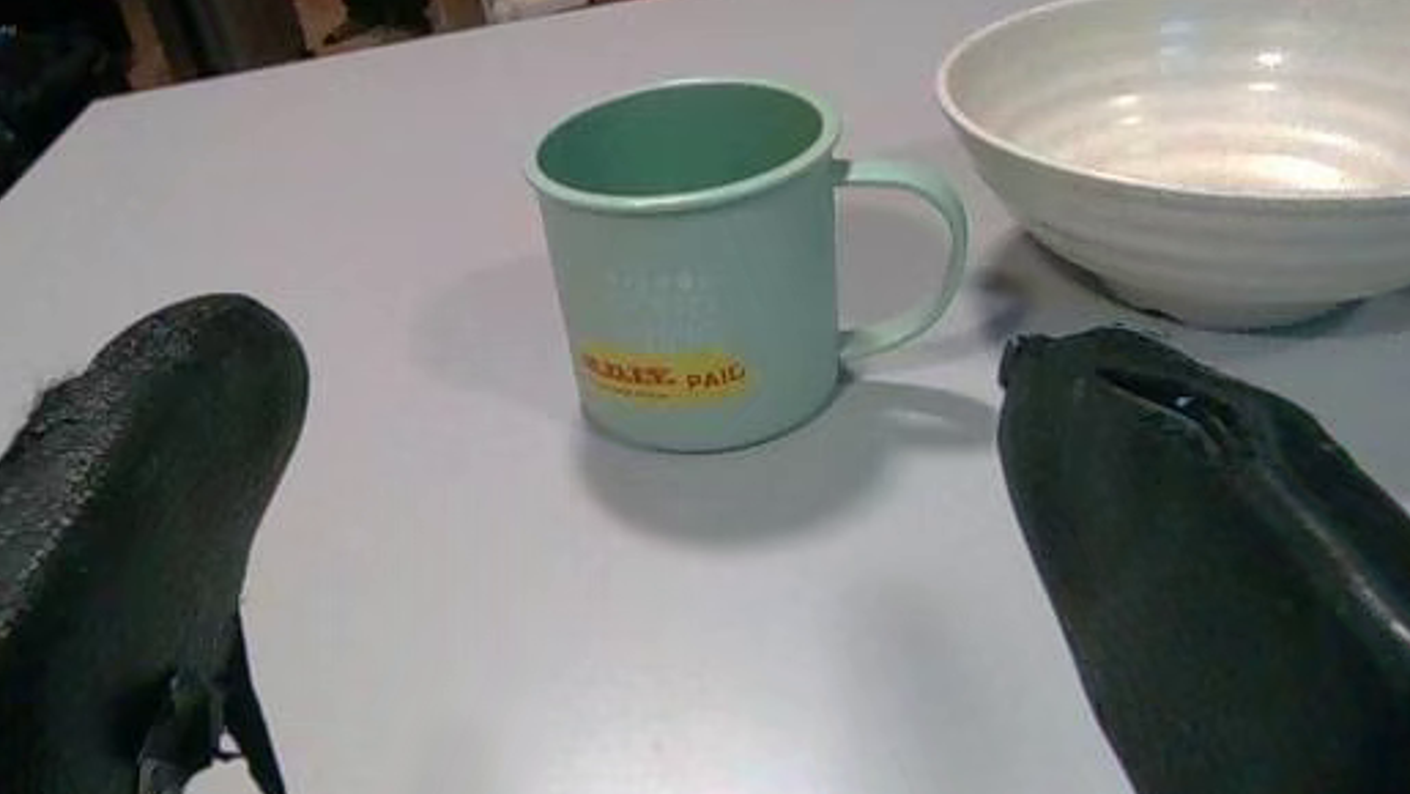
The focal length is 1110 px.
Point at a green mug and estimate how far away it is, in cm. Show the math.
Pixel: (721, 258)
Endpoints: (560, 298), (960, 205)
Size in pixels = √((960 − 560)² + (298 − 205)²) = 411 px
Actual size ≈ 10.3 cm
Distance from the camera = focal length × actual size ÷ size in pixels = 1110 × 10.3 ÷ 411 = 27.8 cm
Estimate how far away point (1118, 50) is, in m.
0.36
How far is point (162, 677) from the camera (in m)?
0.07
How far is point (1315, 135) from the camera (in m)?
0.33
